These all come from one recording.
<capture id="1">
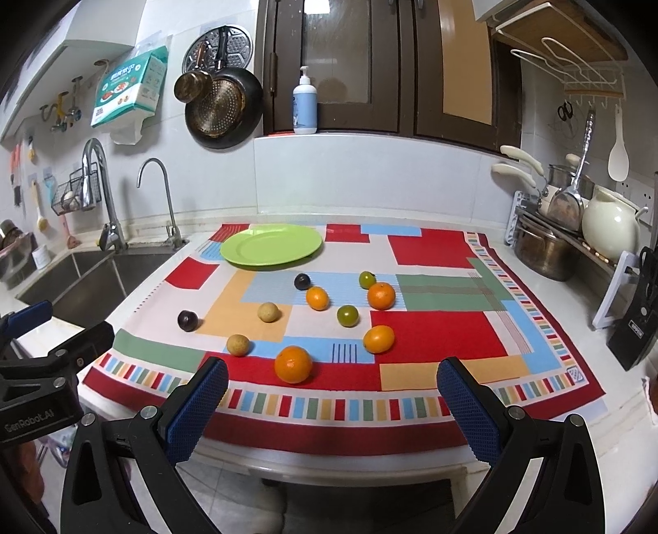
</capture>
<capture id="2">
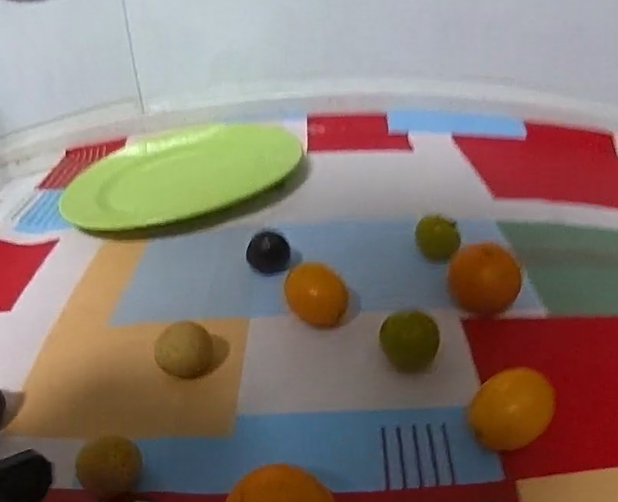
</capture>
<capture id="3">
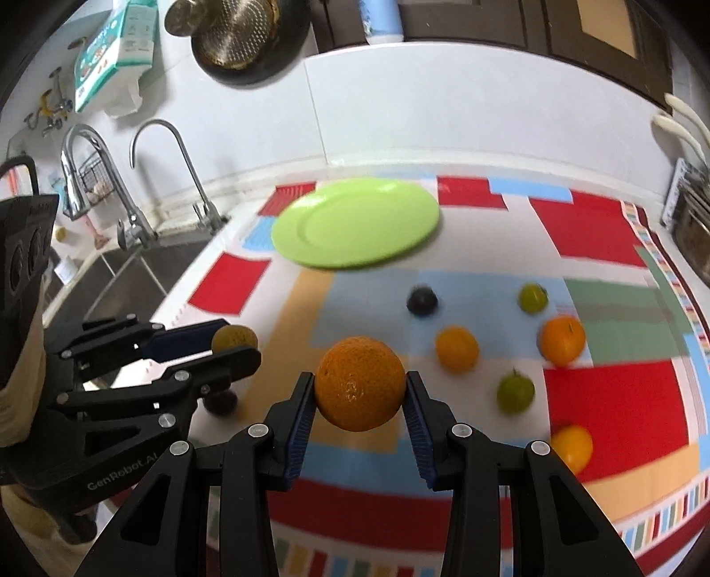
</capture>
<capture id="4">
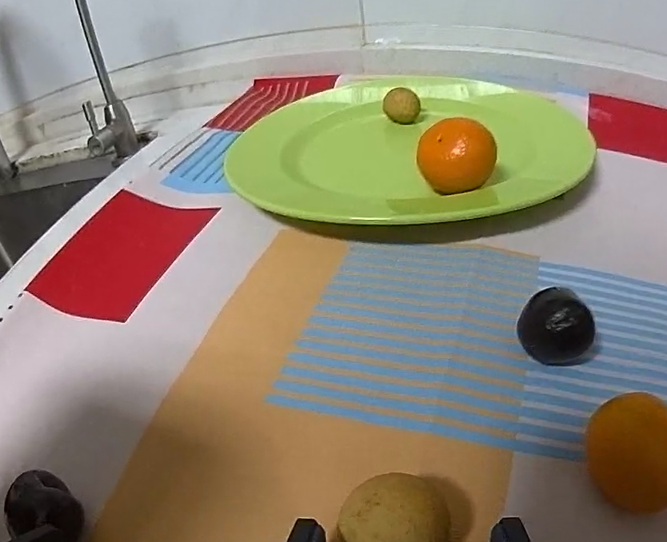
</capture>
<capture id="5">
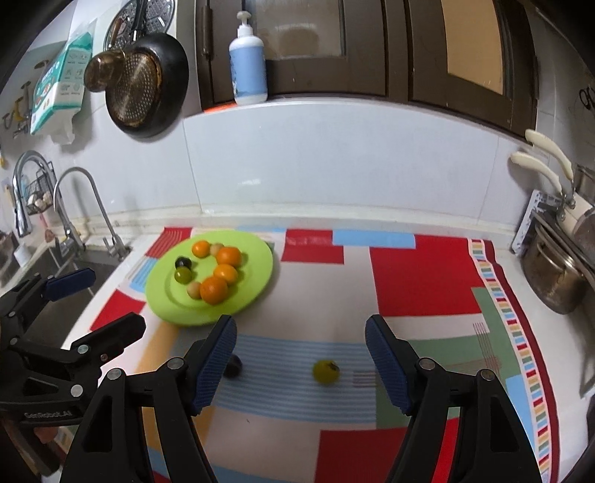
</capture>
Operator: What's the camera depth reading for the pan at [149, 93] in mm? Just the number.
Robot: 250
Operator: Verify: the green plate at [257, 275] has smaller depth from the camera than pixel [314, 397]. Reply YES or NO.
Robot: NO
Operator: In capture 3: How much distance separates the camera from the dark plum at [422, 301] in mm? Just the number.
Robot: 218
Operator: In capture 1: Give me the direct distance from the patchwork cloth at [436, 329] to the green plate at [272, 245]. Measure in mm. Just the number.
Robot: 383
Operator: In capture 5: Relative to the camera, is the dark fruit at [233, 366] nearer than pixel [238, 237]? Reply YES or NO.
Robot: YES
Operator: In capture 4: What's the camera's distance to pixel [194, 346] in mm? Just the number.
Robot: 195
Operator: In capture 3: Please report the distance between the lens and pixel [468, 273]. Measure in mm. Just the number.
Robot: 259
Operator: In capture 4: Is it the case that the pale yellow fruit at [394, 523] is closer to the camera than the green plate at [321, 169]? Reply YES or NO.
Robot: YES
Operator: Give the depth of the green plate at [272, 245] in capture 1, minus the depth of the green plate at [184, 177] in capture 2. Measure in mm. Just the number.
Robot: 123
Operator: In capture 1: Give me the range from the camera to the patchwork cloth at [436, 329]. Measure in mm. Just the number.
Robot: 321
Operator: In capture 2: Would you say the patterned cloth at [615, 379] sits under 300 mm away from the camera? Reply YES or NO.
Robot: YES
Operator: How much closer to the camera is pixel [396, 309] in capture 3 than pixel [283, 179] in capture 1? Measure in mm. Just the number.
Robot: 347
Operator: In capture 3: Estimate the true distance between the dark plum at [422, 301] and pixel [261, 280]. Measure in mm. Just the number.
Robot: 188
